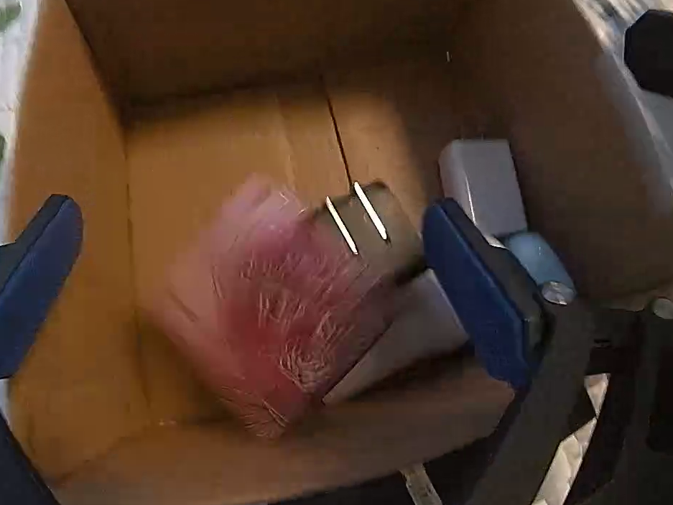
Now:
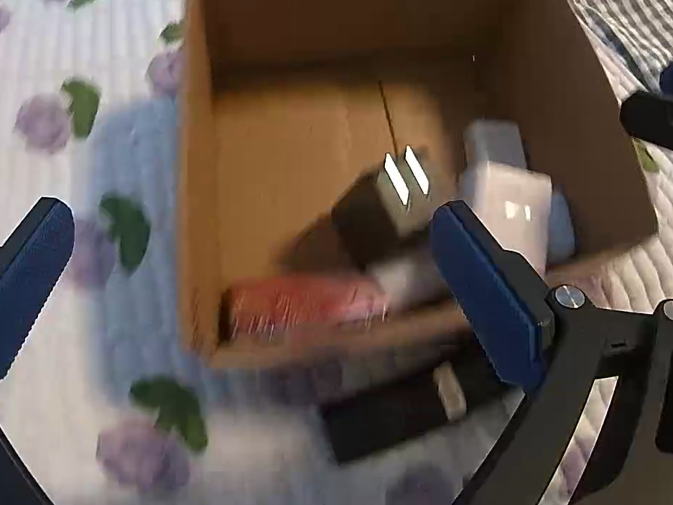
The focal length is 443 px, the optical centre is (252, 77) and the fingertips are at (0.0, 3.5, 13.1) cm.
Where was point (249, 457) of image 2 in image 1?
out of view
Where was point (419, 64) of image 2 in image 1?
[379, 70]
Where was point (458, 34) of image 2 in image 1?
[425, 28]
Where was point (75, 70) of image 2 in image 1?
out of view
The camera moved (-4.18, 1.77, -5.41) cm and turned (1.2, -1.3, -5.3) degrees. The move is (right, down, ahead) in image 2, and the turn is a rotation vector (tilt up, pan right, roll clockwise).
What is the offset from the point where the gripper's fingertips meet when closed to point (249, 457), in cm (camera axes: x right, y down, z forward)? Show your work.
Same point in image 1: out of view, so can't triangulate
Estimated depth ≈ 16.2 cm
Right of the camera ≈ -0.1 cm
Down from the camera ≈ 19.2 cm
Offset = (right, down, depth) − fingertips = (-0.1, 19.2, 16.2) − (0.0, 3.5, 13.1) = (-0.1, 15.7, 3.1) cm
Is that point where the fingertips would close? no
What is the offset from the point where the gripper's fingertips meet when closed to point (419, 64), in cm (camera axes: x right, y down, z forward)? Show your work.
Same point in image 1: (379, 70)
Lens distortion: too large to triangulate
Estimated depth ≈ 30.8 cm
Right of the camera ≈ 12.3 cm
Down from the camera ≈ -1.0 cm
Offset = (right, down, depth) − fingertips = (12.3, -1.0, 30.8) − (0.0, 3.5, 13.1) = (12.3, -4.5, 17.7) cm
Is that point where the fingertips would close? no
